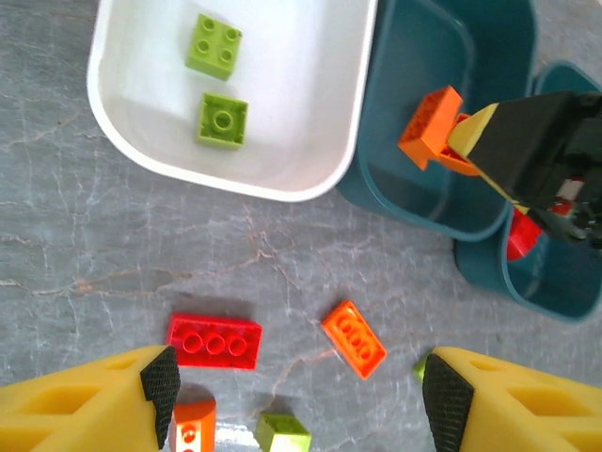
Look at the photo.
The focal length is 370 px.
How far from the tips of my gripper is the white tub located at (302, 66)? ~27.0 centimeters
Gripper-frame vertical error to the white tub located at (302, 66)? up: 5.9 centimeters
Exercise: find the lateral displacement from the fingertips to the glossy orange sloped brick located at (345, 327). right: 3.8 centimeters
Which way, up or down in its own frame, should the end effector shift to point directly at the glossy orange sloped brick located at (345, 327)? down
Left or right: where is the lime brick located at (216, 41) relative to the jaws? left
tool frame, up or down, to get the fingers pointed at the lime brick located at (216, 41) up
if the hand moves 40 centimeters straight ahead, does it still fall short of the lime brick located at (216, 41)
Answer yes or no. no
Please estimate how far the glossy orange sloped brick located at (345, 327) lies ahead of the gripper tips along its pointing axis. ~17.9 centimeters
